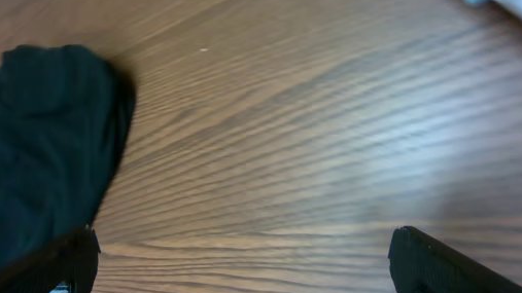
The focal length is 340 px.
Input: For alignment with the black fabric seen at (15, 193), is a left correction of the hand required? (Y/N)
Output: Y.
Input: By how much should the gripper move forward to bring its tips level with the black fabric seen at (15, 193)?
Output: 26.3 centimeters.
